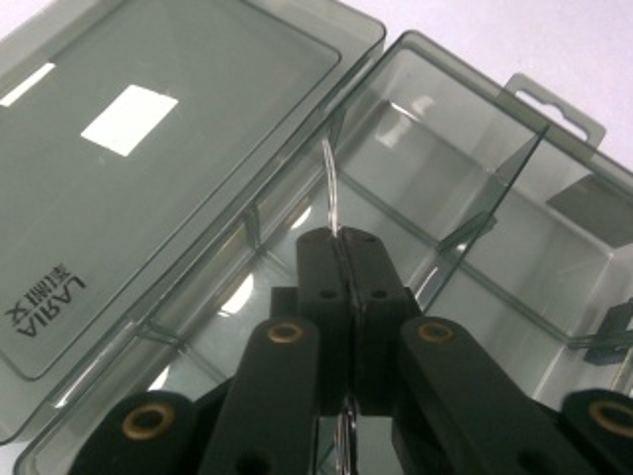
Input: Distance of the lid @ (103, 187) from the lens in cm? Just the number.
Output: 17.6
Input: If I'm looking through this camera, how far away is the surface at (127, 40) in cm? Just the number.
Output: 19.7
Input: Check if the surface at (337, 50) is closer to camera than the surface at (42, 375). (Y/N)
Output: N
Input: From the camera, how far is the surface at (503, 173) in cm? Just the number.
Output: 19.2
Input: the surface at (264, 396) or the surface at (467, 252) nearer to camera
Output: surface at (264, 396)
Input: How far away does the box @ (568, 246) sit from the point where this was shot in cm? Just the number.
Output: 19.2
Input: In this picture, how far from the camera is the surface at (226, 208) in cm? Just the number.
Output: 18.1
